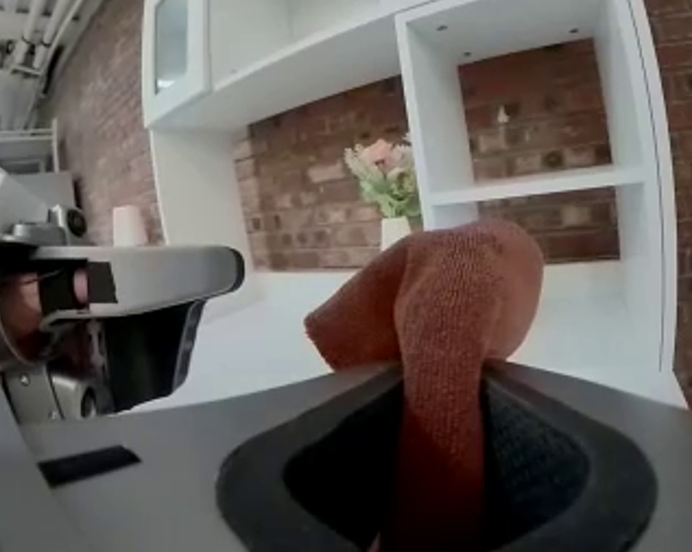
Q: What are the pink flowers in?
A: The pink flowers are in a white vase.
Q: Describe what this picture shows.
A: A gripper in the foreground holds a reddish-brown cloth in front of a white shelving unit with a vase of flowers, and another robotic-looking device is at the left.
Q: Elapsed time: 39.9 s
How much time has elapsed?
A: 39.9 seconds
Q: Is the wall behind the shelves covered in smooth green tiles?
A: No, the wall behind the shelves is brick.
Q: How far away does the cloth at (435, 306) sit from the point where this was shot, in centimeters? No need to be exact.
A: 10
